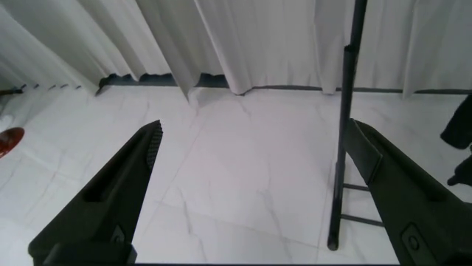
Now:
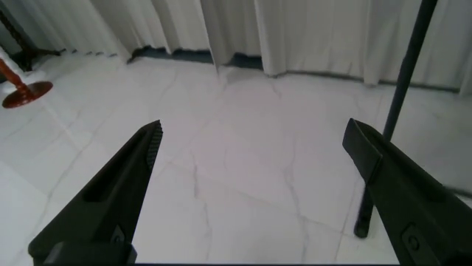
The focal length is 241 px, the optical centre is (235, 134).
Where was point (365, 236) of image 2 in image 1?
[336, 249]
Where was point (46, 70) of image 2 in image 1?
[12, 113]
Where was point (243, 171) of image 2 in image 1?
[227, 201]
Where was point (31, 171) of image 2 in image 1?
[27, 232]
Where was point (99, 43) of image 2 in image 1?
[61, 76]
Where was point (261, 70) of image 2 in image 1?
[228, 89]
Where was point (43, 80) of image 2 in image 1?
[13, 127]
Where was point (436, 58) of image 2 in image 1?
[381, 65]
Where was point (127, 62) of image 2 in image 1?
[96, 93]
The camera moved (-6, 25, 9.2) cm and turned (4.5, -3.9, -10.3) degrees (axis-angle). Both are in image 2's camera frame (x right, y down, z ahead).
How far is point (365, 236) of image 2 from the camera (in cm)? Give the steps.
Match in image 1: (336, 249)
Lens distortion: small
Without the rotation = (336, 249) rotated by (-4.5, 3.9, 10.3) degrees = (335, 296)
Parallax in y = 296 - 236 = 60 px
Pixels from centre = 296 - 134 = 162 px
Depth = (focal length * move down - pixels from centre * move ahead) / parallax = (241 * 25 - 162 * 9.2) / 60 = (6025 - 1490.4) / 60 = 4534.6 / 60 = 75.6 cm
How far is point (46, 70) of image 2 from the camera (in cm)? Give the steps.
Match in image 1: (12, 113)
Lens distortion: too large to triangulate
Estimated depth ~ 244.2 cm
